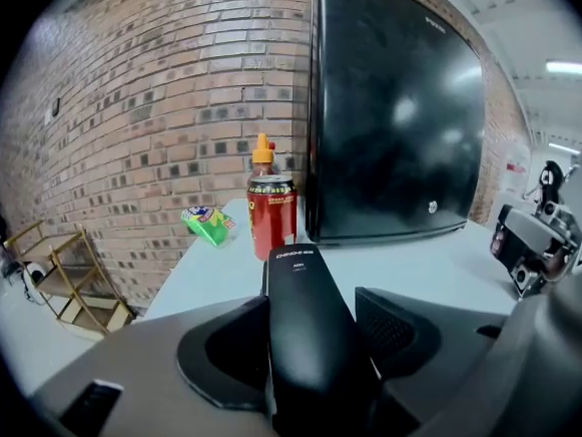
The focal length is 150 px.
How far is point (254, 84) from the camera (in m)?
0.40
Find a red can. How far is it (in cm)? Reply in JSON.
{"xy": [270, 217], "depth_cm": 18.7}
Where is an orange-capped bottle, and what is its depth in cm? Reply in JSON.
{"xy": [262, 151], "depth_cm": 22.1}
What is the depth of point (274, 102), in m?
0.44
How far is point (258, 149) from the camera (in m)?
0.22
